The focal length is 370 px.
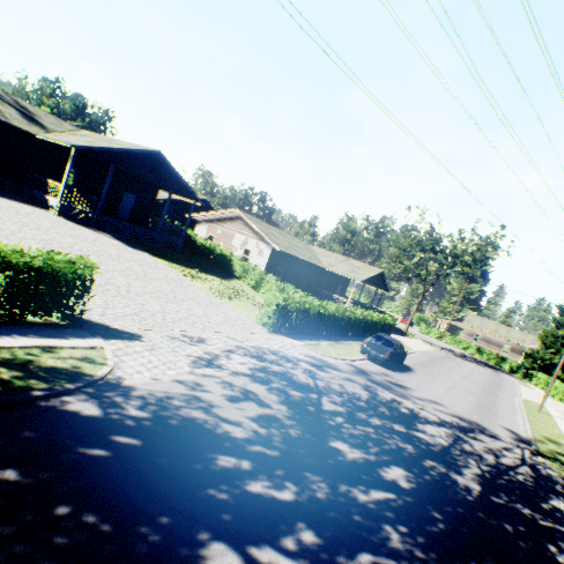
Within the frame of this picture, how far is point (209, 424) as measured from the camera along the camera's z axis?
7789mm

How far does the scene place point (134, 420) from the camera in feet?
23.0

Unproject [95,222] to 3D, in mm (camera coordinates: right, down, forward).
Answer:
(-13431, -4186, 27553)

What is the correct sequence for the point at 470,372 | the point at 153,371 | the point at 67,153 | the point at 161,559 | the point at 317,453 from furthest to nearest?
the point at 470,372
the point at 67,153
the point at 153,371
the point at 317,453
the point at 161,559

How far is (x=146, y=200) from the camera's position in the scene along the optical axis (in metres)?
33.9

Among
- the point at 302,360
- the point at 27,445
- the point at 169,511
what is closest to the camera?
the point at 169,511

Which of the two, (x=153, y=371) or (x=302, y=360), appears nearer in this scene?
(x=153, y=371)

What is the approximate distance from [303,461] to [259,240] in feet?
94.7

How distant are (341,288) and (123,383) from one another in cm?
4318

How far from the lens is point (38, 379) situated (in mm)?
7094

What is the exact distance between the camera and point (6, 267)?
28.9 ft

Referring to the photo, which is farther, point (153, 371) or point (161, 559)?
point (153, 371)

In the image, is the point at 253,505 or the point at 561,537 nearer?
the point at 253,505

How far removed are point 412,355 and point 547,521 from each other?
22.9 m

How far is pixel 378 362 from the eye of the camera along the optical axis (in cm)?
2106

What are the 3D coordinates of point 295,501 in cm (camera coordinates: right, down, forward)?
(24, 384, 623)

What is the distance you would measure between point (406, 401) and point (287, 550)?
11.7 meters

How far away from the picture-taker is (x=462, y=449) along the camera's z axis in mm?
11985

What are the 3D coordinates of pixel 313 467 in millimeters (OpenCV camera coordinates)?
(678, 3925, 7538)

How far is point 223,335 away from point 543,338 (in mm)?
47439

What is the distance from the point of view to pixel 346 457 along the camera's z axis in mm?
8509

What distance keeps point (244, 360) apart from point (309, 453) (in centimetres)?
538

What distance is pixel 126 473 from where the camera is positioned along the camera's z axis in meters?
5.54
